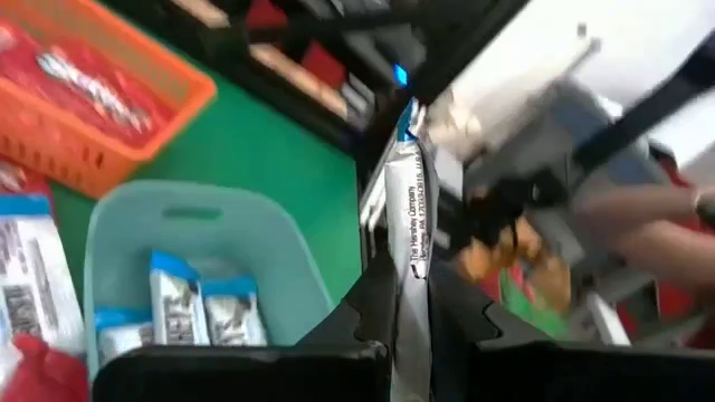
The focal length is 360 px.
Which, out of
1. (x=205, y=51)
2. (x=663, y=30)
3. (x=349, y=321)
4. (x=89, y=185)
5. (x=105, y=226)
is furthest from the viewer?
(x=663, y=30)

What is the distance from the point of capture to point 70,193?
0.206 meters

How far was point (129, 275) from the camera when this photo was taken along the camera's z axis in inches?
7.56

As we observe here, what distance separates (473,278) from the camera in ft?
2.932

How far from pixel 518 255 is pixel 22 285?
3.462 ft

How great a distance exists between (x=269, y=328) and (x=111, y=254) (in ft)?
0.313

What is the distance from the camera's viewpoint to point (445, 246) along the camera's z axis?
0.565 metres

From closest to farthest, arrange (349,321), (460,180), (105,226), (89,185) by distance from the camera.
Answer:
(349,321) → (105,226) → (89,185) → (460,180)

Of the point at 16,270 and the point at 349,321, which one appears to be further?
the point at 16,270

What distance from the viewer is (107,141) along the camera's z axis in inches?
6.89

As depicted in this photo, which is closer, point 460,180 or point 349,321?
point 349,321

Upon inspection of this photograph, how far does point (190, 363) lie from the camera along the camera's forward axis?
0.036 metres

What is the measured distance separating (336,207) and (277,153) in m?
0.081

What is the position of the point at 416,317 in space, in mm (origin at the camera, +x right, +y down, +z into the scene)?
(13, 26, 84)

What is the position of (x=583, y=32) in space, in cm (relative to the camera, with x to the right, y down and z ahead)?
(121.8, -93.8, 195.2)

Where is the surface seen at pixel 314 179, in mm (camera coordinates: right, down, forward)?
(-48, -27, 381)

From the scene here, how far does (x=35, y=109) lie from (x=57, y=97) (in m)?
0.043

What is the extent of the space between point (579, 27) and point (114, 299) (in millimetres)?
2411

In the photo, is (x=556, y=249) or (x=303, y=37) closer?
(x=303, y=37)

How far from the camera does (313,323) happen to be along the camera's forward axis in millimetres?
200

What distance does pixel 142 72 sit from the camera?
255mm

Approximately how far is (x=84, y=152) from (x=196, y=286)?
8.9cm

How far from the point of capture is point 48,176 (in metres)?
0.199
